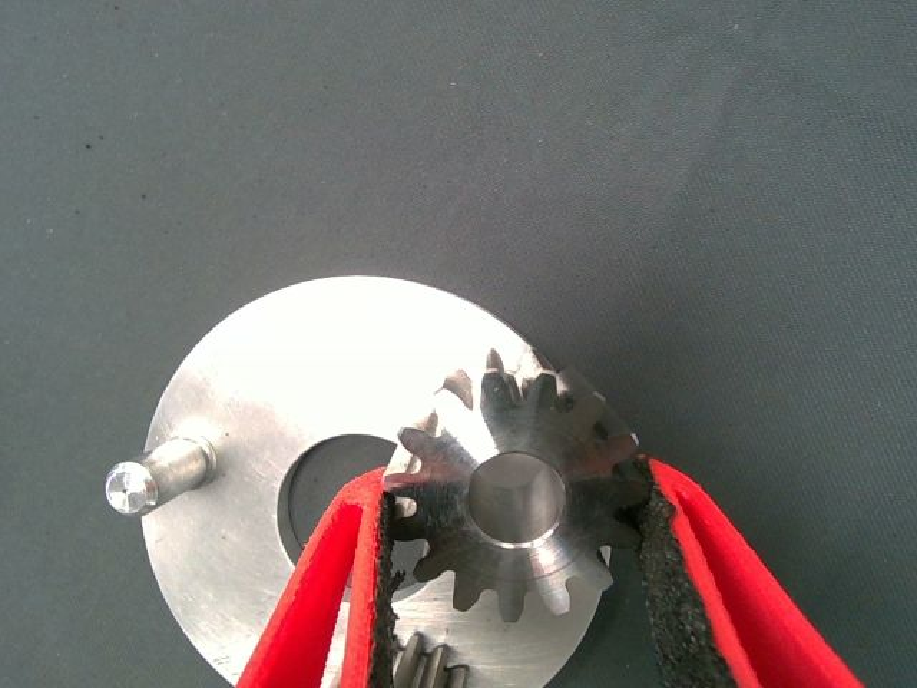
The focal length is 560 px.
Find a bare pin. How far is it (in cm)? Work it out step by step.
Location: (149, 476)
Endpoints: (150, 452), (173, 498)
Size in pixels = sqrt((173 - 150)^2 + (498 - 452)^2) = 51 px
Physical size ≈ 1.3 cm
Depth = focal length * physical size / size in pixels = 560 * 1.3 / 51 = 14.3 cm
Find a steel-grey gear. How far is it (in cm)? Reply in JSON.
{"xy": [496, 414], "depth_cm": 8.5}
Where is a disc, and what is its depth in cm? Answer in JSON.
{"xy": [257, 414], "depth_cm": 15.5}
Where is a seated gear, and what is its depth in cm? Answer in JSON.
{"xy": [423, 662], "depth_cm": 15.1}
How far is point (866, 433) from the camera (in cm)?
14.1
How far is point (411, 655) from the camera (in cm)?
14.8
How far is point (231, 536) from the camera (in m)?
0.159
